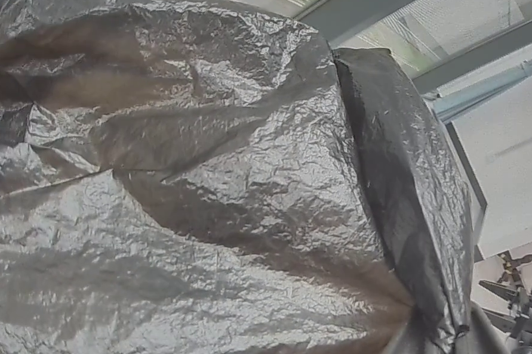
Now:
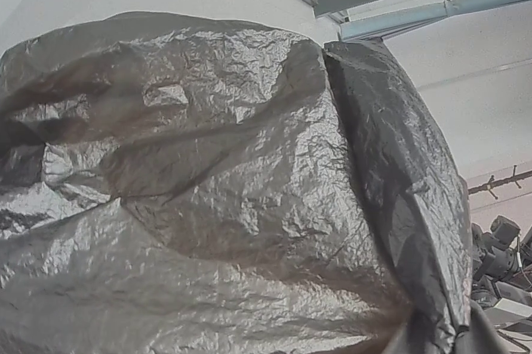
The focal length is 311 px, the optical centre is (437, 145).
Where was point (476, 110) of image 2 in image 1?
out of view
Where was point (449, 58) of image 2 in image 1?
out of view
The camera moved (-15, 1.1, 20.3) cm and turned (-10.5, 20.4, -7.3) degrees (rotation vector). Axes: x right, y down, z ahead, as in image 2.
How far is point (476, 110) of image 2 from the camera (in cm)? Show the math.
Match in image 1: out of view, so can't triangulate
Depth ≈ 328.2 cm
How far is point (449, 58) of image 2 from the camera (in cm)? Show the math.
Match in image 1: out of view, so can't triangulate
Depth ≈ 311.7 cm
